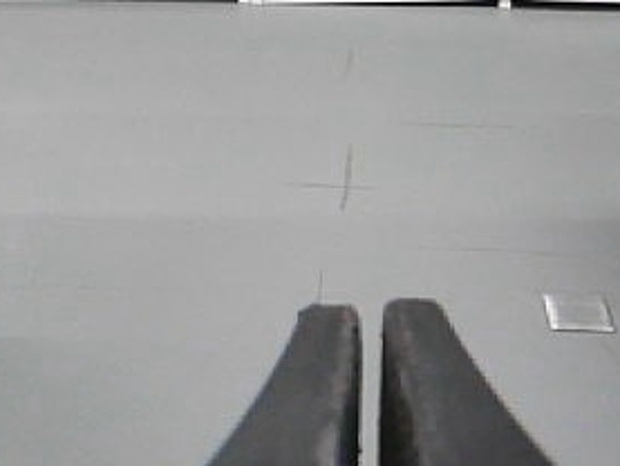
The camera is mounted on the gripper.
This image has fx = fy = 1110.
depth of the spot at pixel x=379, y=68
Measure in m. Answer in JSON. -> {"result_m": 3.24}
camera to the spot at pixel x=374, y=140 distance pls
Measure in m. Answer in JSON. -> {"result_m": 2.72}
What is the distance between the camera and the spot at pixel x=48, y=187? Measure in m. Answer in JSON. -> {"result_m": 2.48}
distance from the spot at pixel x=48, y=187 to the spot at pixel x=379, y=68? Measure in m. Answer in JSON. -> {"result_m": 1.15}
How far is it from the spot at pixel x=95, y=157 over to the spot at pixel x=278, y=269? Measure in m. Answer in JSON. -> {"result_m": 0.71}
